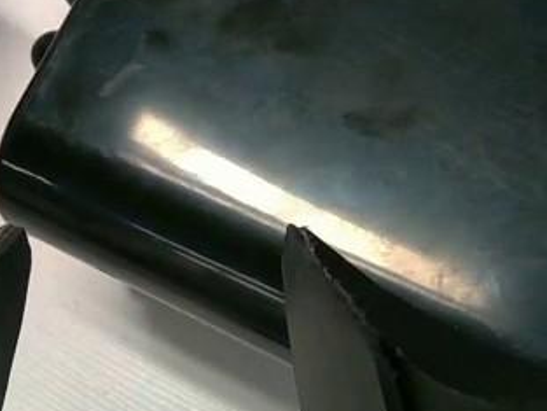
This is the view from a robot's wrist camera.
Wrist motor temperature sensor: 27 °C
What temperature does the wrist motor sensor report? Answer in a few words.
27 °C

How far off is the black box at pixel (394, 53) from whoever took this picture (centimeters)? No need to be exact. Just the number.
21

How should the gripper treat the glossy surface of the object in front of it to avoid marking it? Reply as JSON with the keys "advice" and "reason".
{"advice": "Use a gentle grip and avoid dragging the finger tips across it", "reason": "A shiny surface can show scratches easily"}

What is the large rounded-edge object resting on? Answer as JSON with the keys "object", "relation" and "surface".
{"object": "large dark glossy object", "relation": "on", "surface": "whitish surface"}

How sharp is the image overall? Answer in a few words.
Somewhat soft and grainy

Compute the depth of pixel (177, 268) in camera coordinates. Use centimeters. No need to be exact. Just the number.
21

